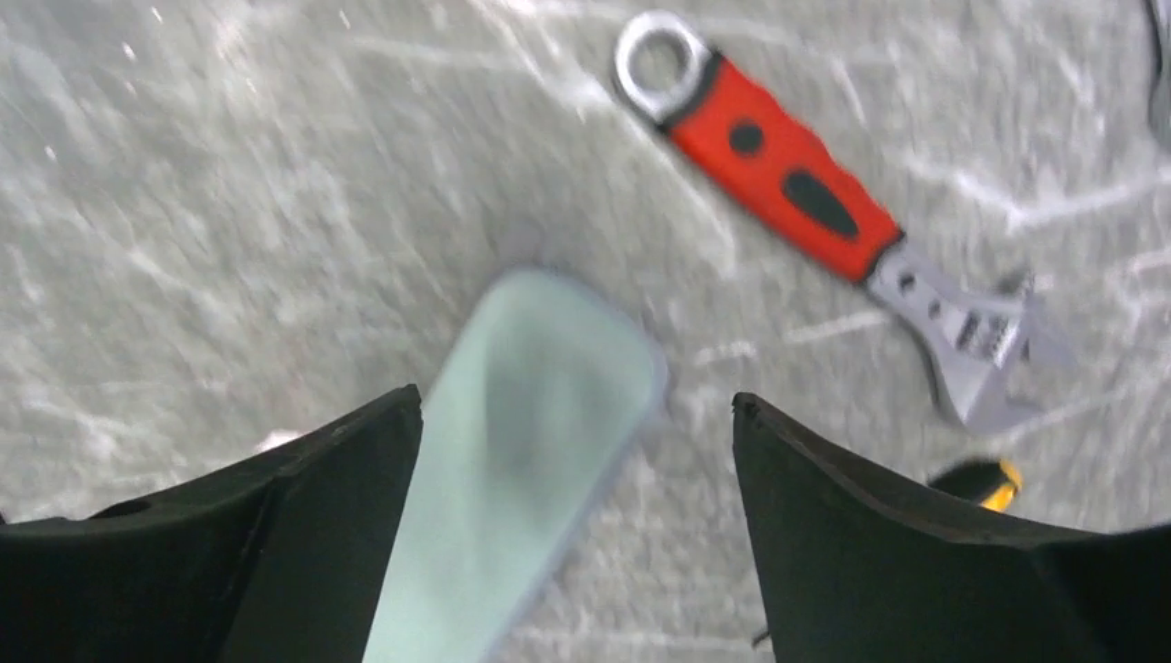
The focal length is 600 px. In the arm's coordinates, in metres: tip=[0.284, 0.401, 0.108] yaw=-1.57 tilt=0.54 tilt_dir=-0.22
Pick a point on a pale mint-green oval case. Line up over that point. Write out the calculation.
Pale mint-green oval case: at (550, 386)
Spot straight below the gripper: (551, 296)
Error right in the image ≈ -0.002 m
Error up in the image ≈ -0.031 m
Image right, in the arm's axes = (cos(yaw), sin(yaw)) = (cos(-1.57), sin(-1.57)) = (0.001, -1.000)
Image up, in the arm's axes = (-sin(yaw), cos(yaw)) = (1.000, 0.001)
Move = error right * image right + error up * image up = -0.002 * (0.001, -1.000) + (-0.031) * (1.000, 0.001) = (-0.031, 0.002) m
Target = tip + move = (0.284, 0.401) + (-0.031, 0.002) = (0.253, 0.403) m
Distance to move = sqrt((-0.031)^2 + 0.002^2) = 0.031 m
Lined up before the move (within 0.02 m)? 0.031 >= 0.02, so no
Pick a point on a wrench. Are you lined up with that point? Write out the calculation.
Wrench: at (982, 330)
Spot straight below the gripper: (551, 296)
Error right in the image ≈ 0.187 m
Error up in the image ≈ -0.020 m
Image right, in the arm's axes = (cos(yaw), sin(yaw)) = (cos(-1.57), sin(-1.57)) = (0.001, -1.000)
Image up, in the arm's axes = (-sin(yaw), cos(yaw)) = (1.000, 0.001)
Move = error right * image right + error up * image up = 0.187 * (0.001, -1.000) + (-0.020) * (1.000, 0.001) = (-0.020, -0.187) m
Target = tip + move = (0.284, 0.401) + (-0.020, -0.187) = (0.264, 0.214) m
Distance to move = sqrt((-0.020)^2 + (-0.187)^2) = 0.188 m
Lined up (within 0.02 m)? 0.188 >= 0.02, so no
